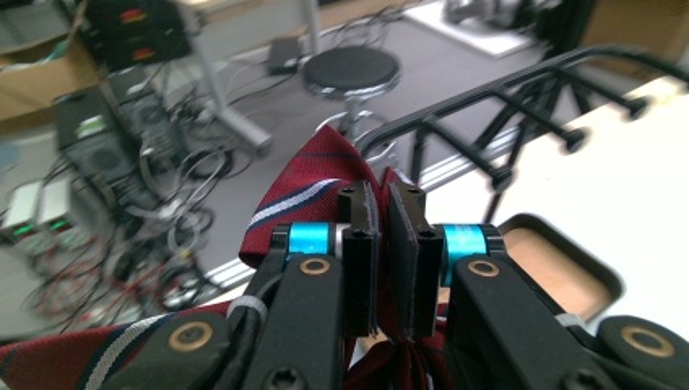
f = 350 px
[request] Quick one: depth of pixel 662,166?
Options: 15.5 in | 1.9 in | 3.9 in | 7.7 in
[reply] 15.5 in
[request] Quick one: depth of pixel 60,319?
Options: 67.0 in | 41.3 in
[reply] 41.3 in
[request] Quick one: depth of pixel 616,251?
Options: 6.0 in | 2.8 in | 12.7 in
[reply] 12.7 in
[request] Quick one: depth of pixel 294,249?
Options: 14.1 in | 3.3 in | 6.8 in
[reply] 3.3 in
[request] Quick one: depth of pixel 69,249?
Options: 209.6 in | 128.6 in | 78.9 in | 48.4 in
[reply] 48.4 in
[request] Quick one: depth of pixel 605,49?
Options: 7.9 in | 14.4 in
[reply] 7.9 in
